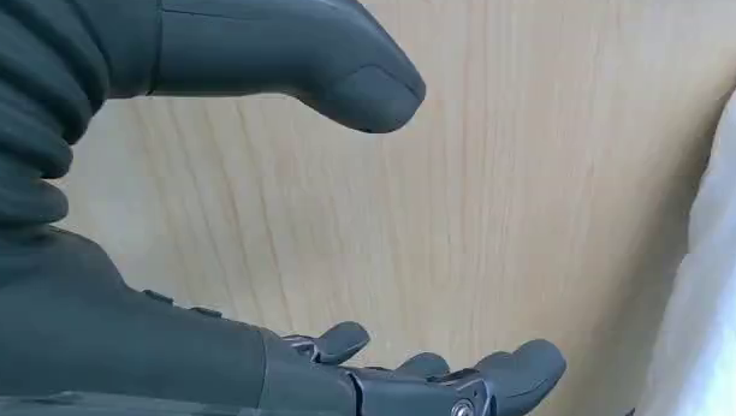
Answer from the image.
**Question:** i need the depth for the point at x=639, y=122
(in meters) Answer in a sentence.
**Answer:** In this image, the depth of the point at x=639, y=122 is roughly 0.390 m.

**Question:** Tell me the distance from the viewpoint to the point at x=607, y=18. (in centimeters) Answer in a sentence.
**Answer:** The distance between the lens and the point at x=607, y=18 is 32.0 cm.

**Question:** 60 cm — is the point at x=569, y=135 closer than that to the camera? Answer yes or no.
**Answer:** Yes

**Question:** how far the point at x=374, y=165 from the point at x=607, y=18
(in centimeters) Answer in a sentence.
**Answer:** The point at x=374, y=165 and the point at x=607, y=18 are 18.4 cm apart.

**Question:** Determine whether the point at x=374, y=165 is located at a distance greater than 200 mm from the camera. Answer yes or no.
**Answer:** Yes

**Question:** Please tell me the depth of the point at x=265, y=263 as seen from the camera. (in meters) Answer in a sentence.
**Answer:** Measured from the camera, the point at x=265, y=263 is 0.275 m away.

